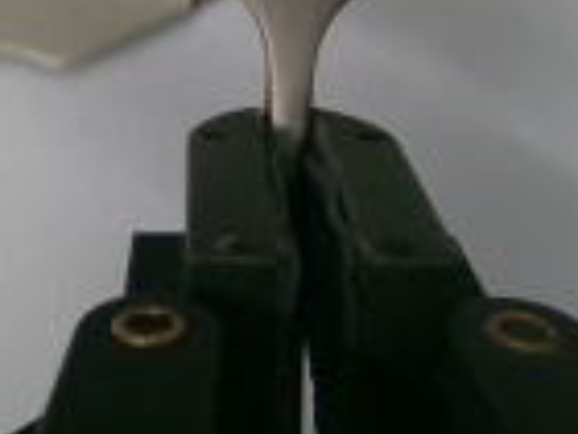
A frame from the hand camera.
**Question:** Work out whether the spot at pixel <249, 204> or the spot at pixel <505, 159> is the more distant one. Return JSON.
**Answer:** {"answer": "spot at pixel <505, 159>"}

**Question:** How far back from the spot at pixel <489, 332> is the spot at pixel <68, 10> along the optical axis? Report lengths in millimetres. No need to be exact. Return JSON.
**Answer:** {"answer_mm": 79}

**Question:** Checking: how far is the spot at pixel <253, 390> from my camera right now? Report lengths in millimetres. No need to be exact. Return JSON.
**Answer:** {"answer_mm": 78}

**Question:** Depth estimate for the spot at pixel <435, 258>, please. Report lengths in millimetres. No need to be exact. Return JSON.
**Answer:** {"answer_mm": 78}

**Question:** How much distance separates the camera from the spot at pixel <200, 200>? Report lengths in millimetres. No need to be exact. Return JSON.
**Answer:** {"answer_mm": 87}

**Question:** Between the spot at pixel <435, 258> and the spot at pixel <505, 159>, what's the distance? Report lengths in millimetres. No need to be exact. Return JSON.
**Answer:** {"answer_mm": 82}

